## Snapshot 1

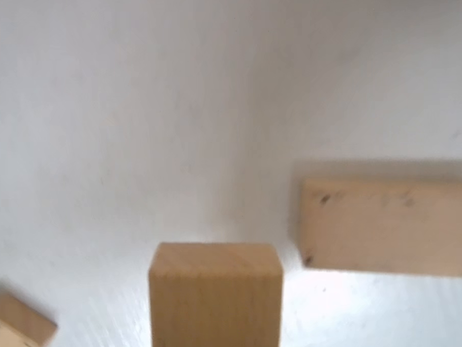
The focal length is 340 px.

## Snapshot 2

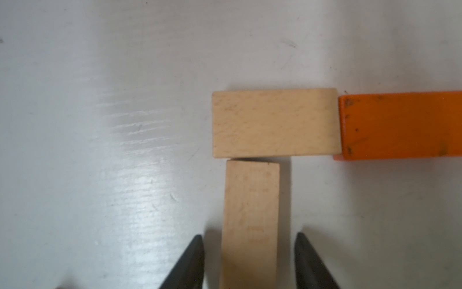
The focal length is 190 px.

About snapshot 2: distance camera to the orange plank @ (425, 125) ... 8.5 centimeters.
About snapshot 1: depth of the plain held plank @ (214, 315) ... 7.2 centimeters.
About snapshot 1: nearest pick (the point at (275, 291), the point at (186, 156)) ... The point at (275, 291).
